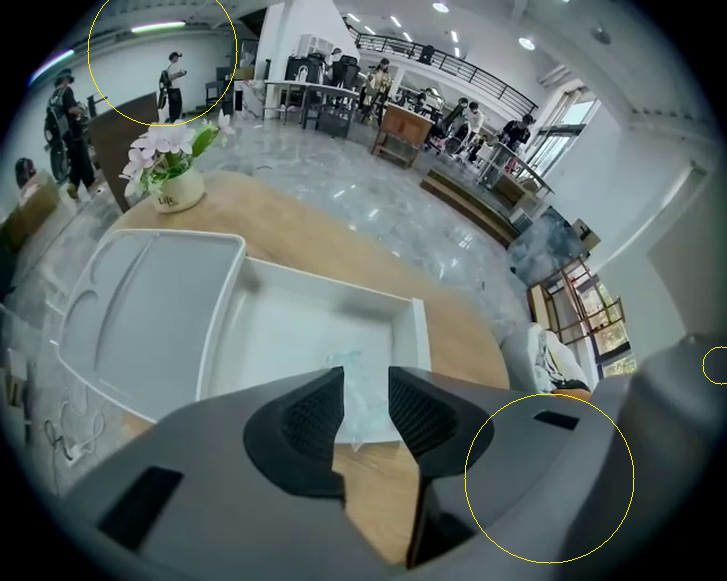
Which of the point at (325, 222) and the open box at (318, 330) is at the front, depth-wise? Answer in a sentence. Between the point at (325, 222) and the open box at (318, 330), the lens is nearest to the open box at (318, 330).
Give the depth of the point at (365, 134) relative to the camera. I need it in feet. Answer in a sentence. The point at (365, 134) is at a depth of 7.7 feet.
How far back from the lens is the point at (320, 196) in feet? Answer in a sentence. From the lens, the point at (320, 196) is about 3.9 feet away.
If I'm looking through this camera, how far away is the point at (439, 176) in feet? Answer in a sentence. The point at (439, 176) lies at roughly 6.7 feet from the camera.
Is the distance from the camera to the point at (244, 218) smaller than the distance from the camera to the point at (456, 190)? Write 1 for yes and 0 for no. 1
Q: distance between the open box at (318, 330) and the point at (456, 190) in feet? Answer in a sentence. The direct distance between the open box at (318, 330) and the point at (456, 190) works out to 8.8 feet.
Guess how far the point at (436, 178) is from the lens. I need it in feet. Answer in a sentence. The picture puts the point at (436, 178) at a depth of 6.8 feet.
